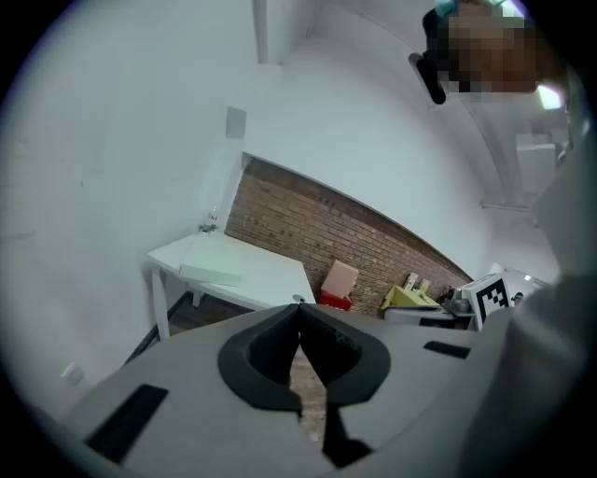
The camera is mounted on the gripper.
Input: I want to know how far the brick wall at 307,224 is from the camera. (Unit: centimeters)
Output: 140.9cm.
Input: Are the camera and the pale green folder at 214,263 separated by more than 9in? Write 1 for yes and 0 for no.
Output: 1
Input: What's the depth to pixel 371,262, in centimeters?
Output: 166.9cm.
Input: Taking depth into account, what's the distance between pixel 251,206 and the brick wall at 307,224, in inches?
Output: 22.4in.
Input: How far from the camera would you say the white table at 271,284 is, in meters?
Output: 0.706m.
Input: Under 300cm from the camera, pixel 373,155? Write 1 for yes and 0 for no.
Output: 1
